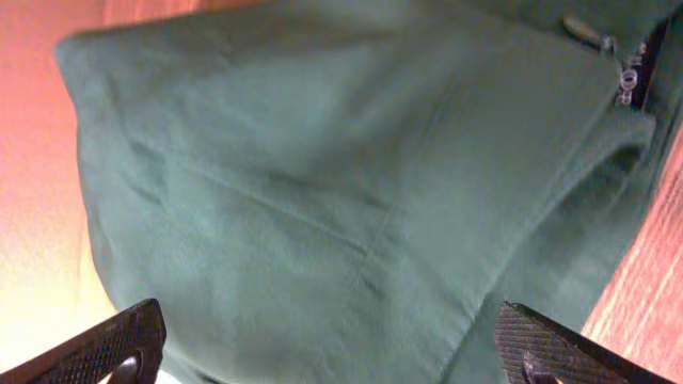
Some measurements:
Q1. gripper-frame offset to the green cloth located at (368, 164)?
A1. 11 millimeters right, then 28 millimeters up, then 45 millimeters forward.

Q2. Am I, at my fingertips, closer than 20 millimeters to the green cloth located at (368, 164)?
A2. No.

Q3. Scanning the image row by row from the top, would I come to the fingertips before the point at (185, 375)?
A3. Yes.

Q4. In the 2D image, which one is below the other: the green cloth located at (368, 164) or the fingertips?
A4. The fingertips.

